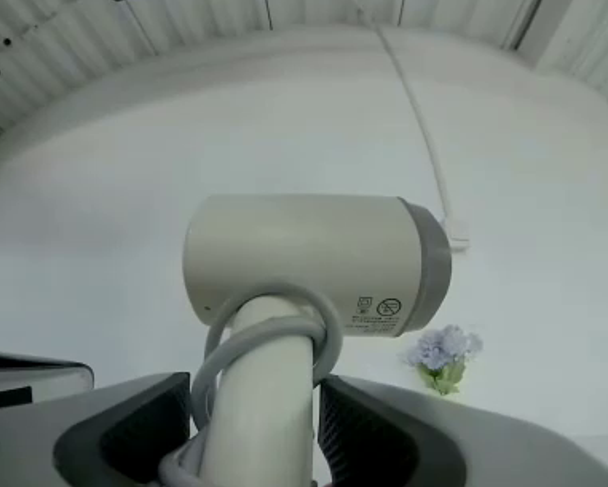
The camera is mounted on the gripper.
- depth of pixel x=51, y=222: 0.769 meters.
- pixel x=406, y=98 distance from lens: 0.917 meters.
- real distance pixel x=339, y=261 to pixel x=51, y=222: 1.378 meters.
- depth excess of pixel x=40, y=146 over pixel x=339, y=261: 0.866 meters.
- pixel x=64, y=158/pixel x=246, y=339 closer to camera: Pixel x=246, y=339.
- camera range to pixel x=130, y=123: 0.931 meters.
